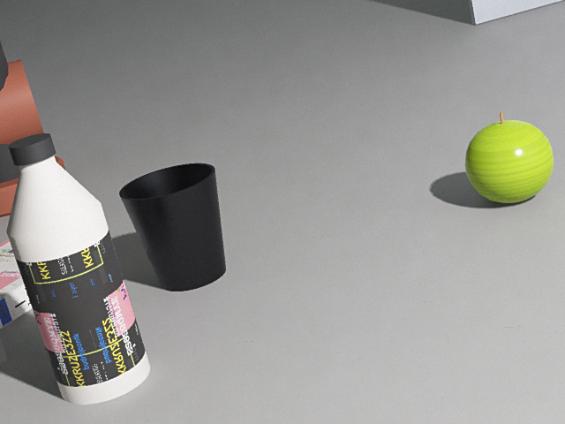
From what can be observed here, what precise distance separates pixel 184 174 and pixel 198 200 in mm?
71

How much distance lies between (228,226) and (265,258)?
0.114m

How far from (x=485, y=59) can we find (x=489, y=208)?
0.565 m

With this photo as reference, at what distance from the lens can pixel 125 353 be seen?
76.7cm

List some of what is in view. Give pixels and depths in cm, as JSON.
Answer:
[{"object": "bottle", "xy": [73, 279], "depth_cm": 73.5}]

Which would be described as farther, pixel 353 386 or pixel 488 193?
pixel 488 193

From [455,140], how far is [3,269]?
1.630 feet

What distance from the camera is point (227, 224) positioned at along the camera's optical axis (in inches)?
41.95

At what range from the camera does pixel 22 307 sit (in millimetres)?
963

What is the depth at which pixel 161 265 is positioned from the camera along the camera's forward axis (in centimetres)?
92.1

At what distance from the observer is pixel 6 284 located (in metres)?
0.973

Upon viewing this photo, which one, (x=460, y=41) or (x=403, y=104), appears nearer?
(x=403, y=104)

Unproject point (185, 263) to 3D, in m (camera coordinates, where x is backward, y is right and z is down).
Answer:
(-0.914, -0.084, 0.045)

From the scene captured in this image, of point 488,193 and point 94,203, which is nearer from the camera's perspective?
point 94,203

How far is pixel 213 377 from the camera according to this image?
763mm

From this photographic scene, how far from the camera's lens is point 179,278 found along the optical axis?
922mm

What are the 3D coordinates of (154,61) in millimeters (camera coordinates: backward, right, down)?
(-2057, -250, -293)

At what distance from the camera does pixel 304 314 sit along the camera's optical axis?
2.717 ft
